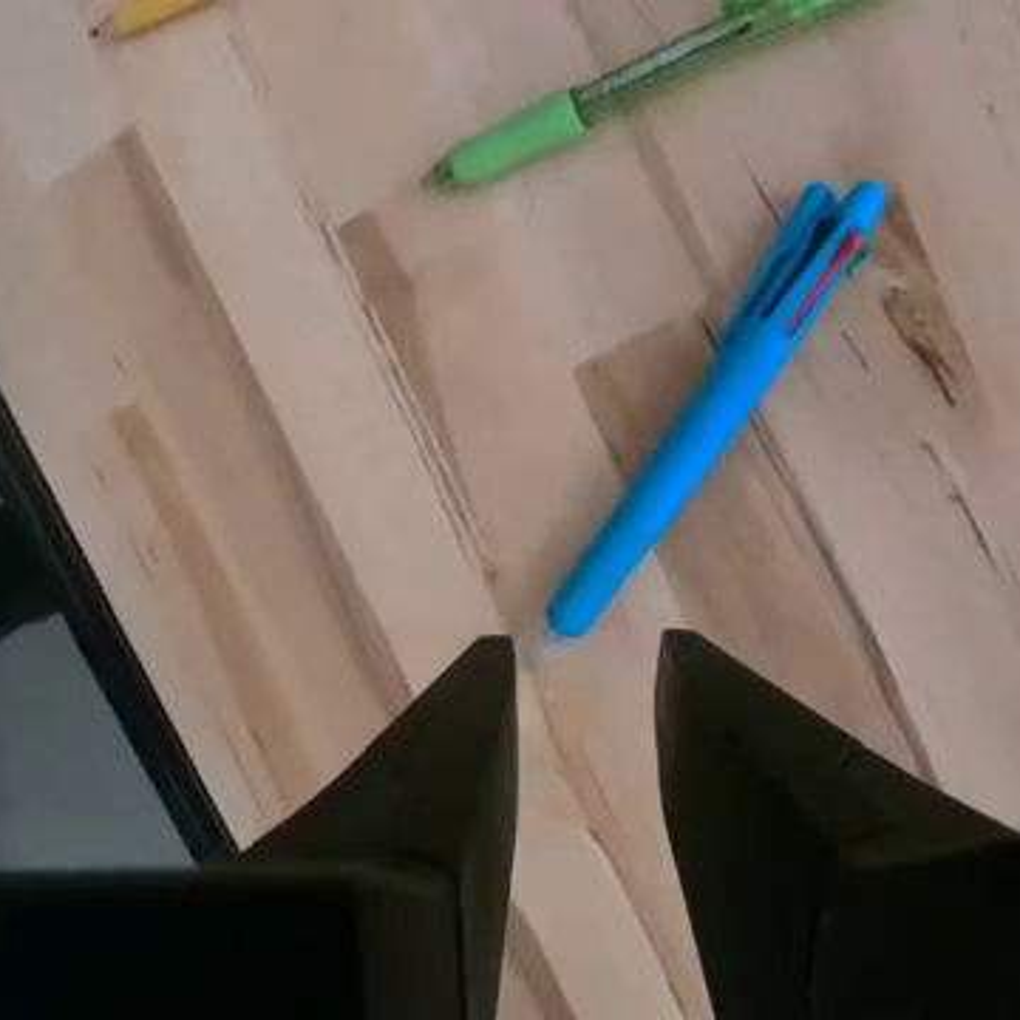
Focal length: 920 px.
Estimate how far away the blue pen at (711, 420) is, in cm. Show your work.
Actual size: about 13.0 cm
Edge pixels: (578, 636), (856, 185)
Size in pixels = sqrt((856 - 578)^2 + (636 - 185)^2) = 530 px
Depth = focal length * actual size / size in pixels = 920 * 13.0 / 530 = 22.6 cm
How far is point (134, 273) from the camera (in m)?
0.279
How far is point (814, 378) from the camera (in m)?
0.223
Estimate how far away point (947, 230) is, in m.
0.206
